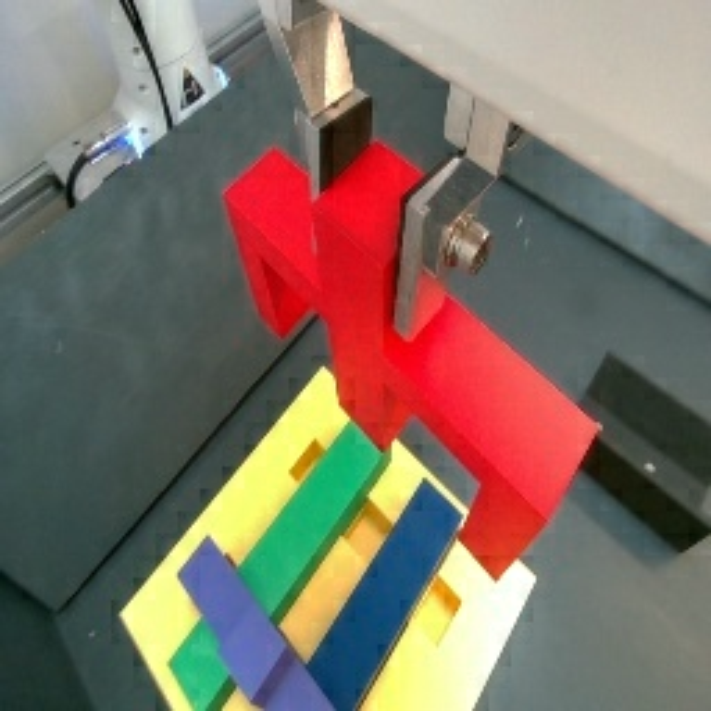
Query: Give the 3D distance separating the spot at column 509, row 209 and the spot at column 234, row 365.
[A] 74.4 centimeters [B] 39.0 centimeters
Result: B
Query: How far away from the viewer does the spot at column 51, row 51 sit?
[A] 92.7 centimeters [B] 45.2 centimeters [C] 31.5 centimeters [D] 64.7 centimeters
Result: D
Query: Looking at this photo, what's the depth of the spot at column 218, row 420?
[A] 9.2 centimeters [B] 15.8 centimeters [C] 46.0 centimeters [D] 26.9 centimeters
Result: C
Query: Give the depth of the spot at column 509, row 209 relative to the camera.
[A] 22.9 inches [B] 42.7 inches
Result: A
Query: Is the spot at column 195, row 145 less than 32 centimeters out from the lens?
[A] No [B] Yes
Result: A
